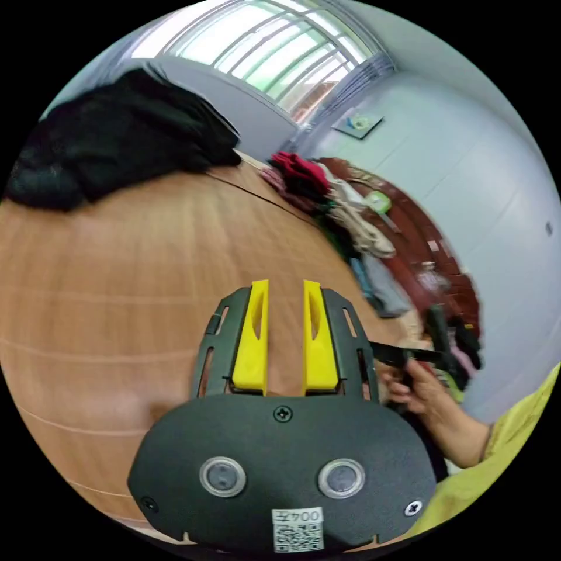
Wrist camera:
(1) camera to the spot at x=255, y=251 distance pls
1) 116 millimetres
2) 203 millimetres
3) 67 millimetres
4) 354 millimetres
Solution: 4) 354 millimetres
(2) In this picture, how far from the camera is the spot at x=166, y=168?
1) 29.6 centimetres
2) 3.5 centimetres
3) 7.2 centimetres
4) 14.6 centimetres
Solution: 1) 29.6 centimetres
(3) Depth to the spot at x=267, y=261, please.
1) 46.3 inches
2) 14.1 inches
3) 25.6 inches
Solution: 2) 14.1 inches
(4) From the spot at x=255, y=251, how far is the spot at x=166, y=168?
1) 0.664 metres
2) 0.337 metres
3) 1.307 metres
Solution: 2) 0.337 metres
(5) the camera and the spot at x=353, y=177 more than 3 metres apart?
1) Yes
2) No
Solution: 2) No
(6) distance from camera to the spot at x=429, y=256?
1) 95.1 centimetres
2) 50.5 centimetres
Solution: 1) 95.1 centimetres
